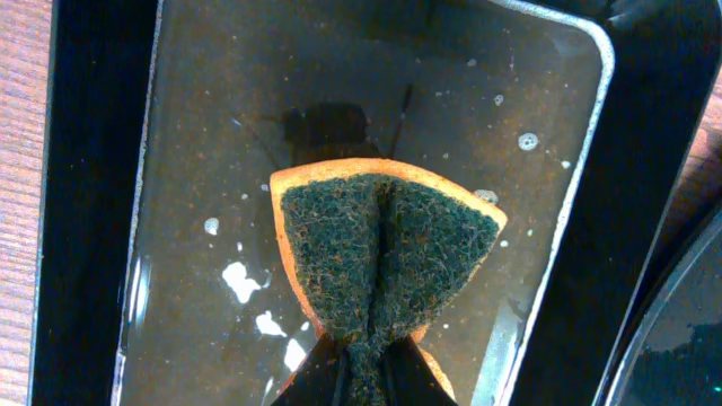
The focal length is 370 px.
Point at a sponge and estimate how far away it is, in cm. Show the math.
Position in the image: (387, 232)
Endpoints: (272, 198), (438, 313)
Apparent span = sqrt((438 - 272)^2 + (313 - 198)^2) = 202 px
Actual span ≈ 4.7 cm
Depth = focal length * actual span / apparent span = 370 * 4.7 / 202 = 8.6 cm
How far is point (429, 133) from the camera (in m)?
0.145
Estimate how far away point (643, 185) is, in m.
0.128
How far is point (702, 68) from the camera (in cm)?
11.5
